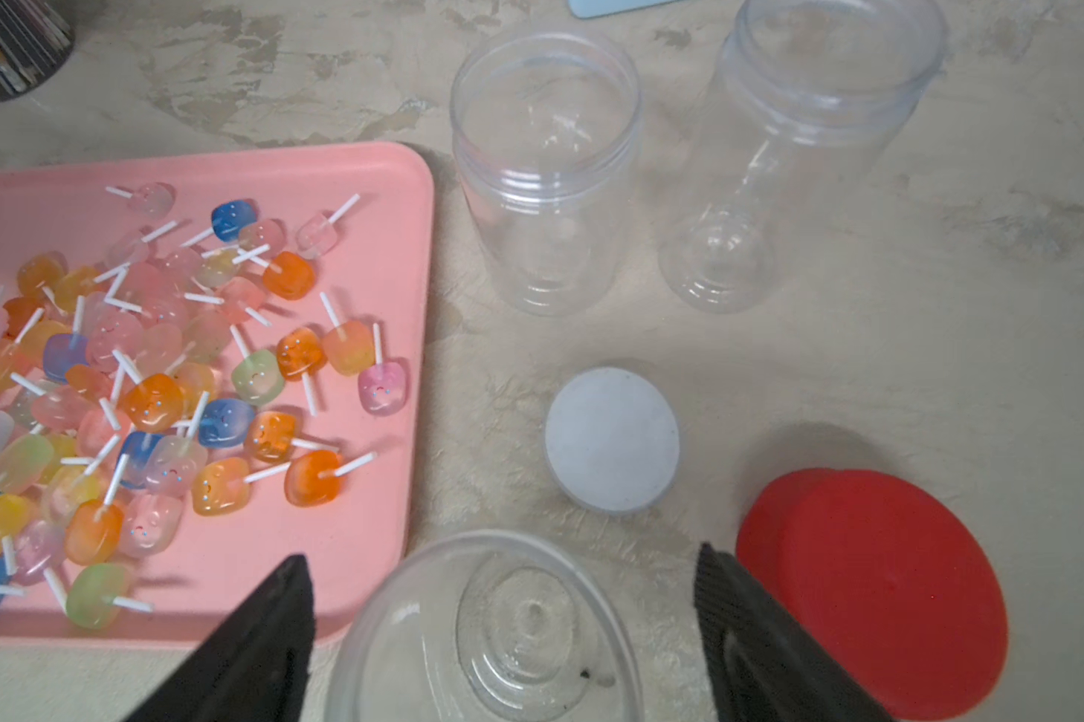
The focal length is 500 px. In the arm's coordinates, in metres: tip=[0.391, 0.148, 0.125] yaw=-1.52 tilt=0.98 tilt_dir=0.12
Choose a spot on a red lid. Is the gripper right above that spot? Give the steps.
Red lid: at (883, 588)
Going straight down, the gripper lands at: (536, 600)
Gap right in the image ≈ 0.110 m
Gap up in the image ≈ 0.003 m
Image right, in the arm's axes = (cos(yaw), sin(yaw)) = (cos(-1.52), sin(-1.52)) = (0.051, -0.999)
Image up, in the arm's axes = (-sin(yaw), cos(yaw)) = (0.999, 0.051)
Move = gap right × image right + gap up × image up = 0.110 × (0.051, -0.999) + 0.003 × (0.999, 0.051) = (0.009, -0.110) m
New position = tip + move = (0.391, 0.148) + (0.009, -0.110) = (0.400, 0.038) m
Distance to move = √(0.009² + (-0.110)²) = 0.110 m
Lined up (within 0.02 m)? 0.110 ≥ 0.02, so no
